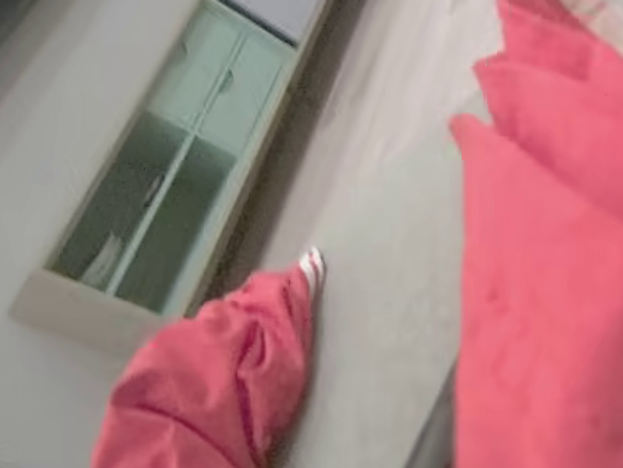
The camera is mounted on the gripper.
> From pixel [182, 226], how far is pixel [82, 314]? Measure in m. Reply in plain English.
That's roughly 0.34 meters.
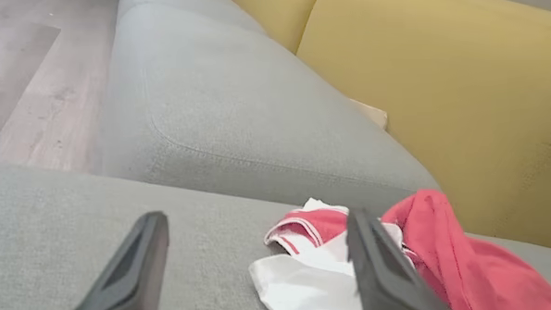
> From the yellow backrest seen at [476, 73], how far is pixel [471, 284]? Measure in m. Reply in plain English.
That's roughly 0.66 meters.
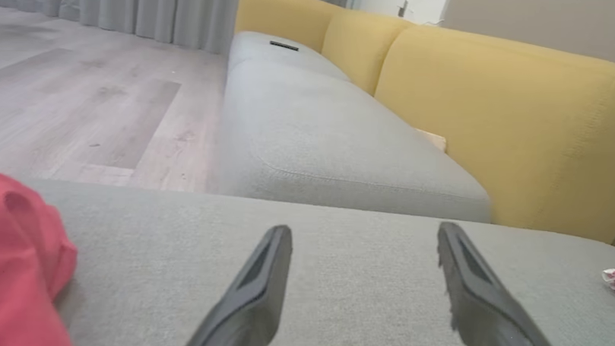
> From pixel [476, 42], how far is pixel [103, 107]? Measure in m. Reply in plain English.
That's roughly 1.47 meters.
